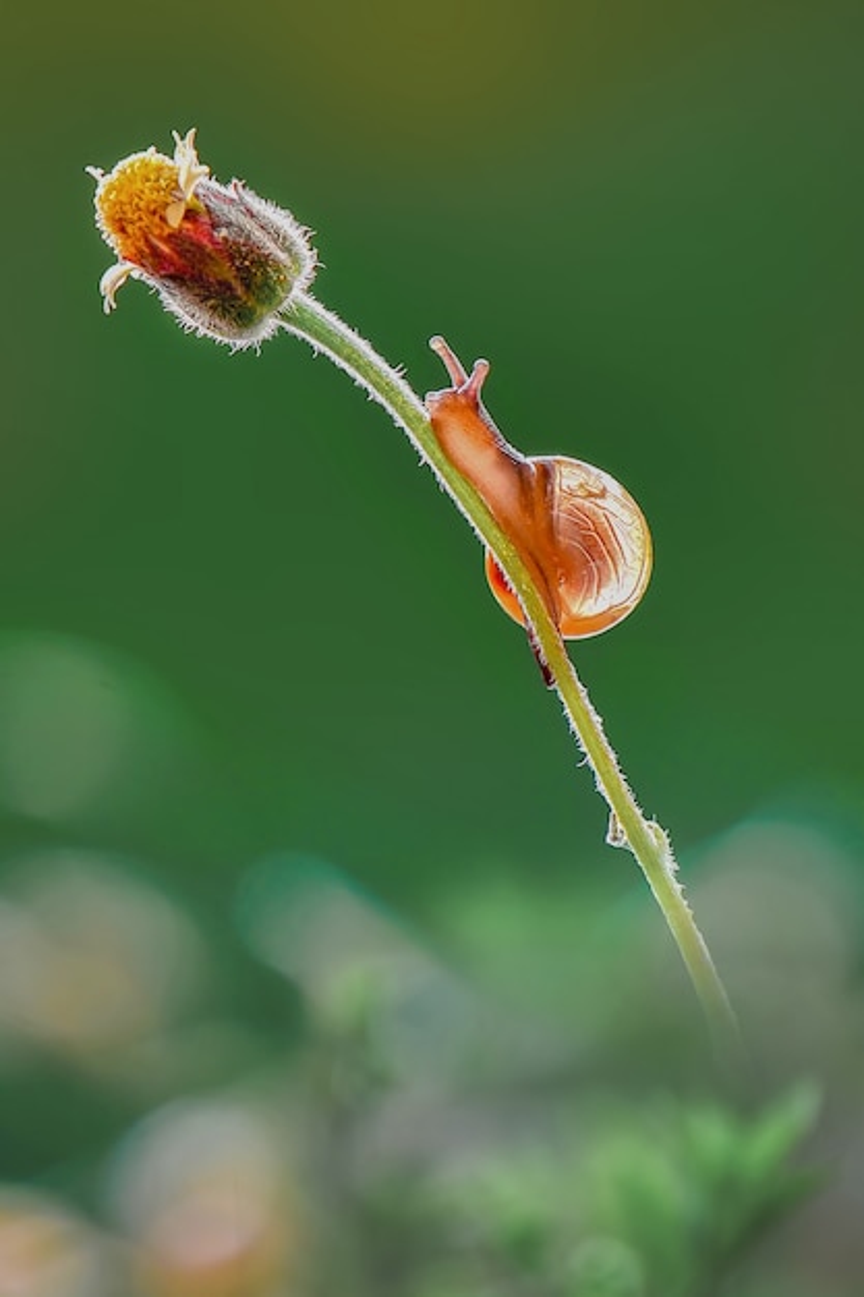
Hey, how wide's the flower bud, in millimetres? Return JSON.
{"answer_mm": 7}
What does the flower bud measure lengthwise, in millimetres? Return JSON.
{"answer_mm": 12}
